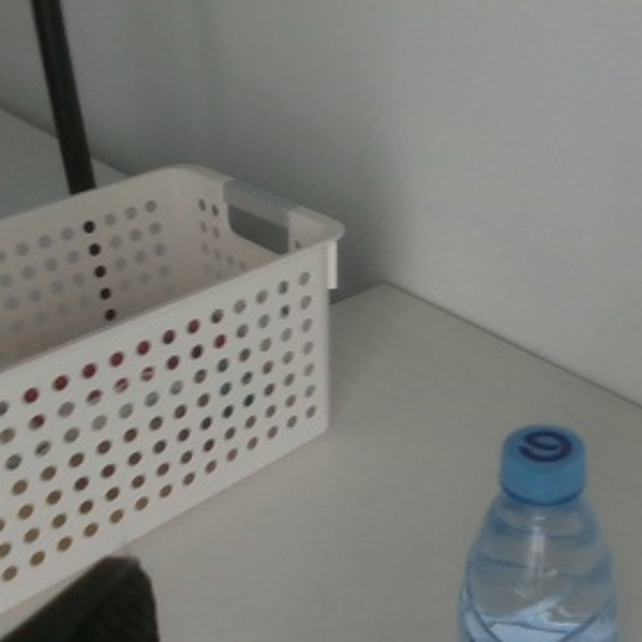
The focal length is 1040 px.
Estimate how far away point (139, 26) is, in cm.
101.7
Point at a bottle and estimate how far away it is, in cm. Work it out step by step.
Position in the image: (539, 615)
Edges: (460, 594), (613, 594)
Size in the image = 613 − 460 = 153 px
Real size ≈ 6.0 cm
Depth = focal length × real size ÷ size in the image = 1040 × 6.0 ÷ 153 = 40.8 cm
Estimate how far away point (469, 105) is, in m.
0.701
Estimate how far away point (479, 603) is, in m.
0.404
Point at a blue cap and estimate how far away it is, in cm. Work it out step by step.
Position in the image: (539, 449)
Edges: (502, 465), (585, 465)
Size in the image = 585 − 502 = 83 px
Real size ≈ 2.9 cm
Depth = focal length × real size ÷ size in the image = 1040 × 2.9 ÷ 83 = 36.3 cm
